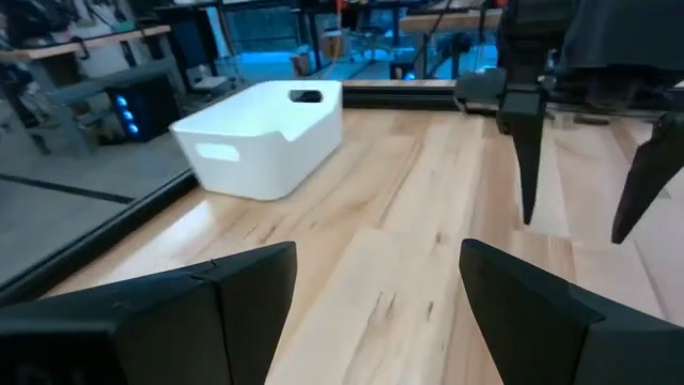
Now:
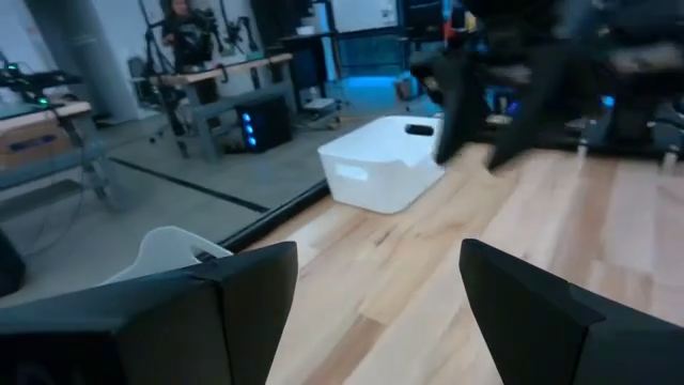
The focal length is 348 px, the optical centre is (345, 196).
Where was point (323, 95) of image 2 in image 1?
[214, 73]
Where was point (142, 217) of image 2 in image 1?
out of view
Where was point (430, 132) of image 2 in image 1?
[318, 98]
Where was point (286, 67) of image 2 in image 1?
[166, 41]
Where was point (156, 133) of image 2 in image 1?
[1, 125]
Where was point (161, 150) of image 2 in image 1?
[10, 147]
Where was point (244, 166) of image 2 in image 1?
[126, 158]
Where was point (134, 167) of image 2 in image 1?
out of view
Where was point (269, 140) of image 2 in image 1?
[155, 127]
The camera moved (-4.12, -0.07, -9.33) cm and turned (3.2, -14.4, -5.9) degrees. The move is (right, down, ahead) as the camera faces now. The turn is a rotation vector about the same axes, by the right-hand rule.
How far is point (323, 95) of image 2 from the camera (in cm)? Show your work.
Same point in image 1: (214, 73)
Lens distortion: small
Corrected for the turn = (214, 73) rotated by (-3.2, 14.4, 5.9) degrees = (319, 93)
Shift in x = 319 - 323 = -4 px, too small to triangulate
Depth ≈ 439.7 cm
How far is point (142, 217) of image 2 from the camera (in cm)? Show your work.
Same point in image 1: out of view, so can't triangulate
Depth ≈ 243.8 cm
